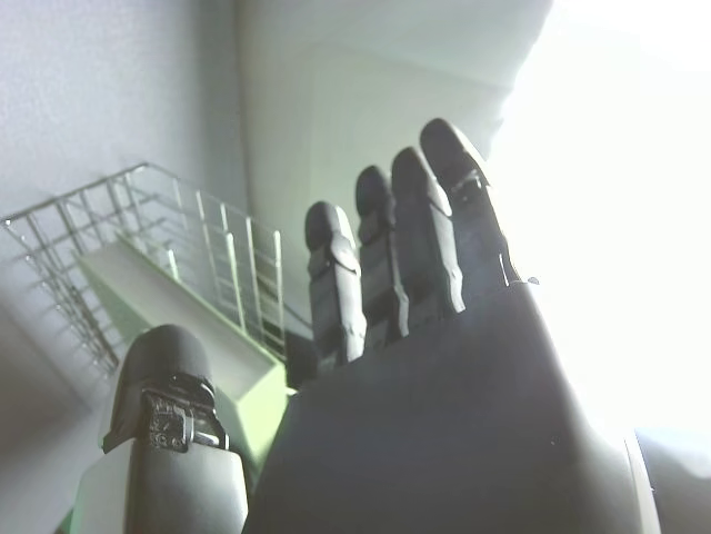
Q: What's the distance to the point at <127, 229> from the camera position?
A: 0.324 metres
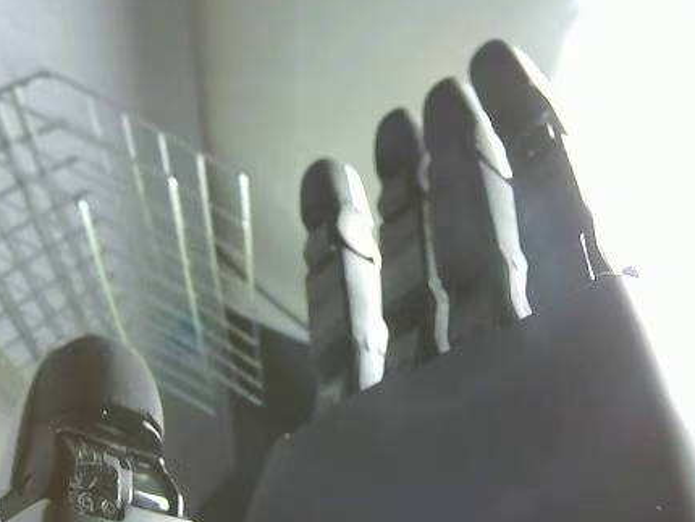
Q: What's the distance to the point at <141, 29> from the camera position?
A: 0.361 metres
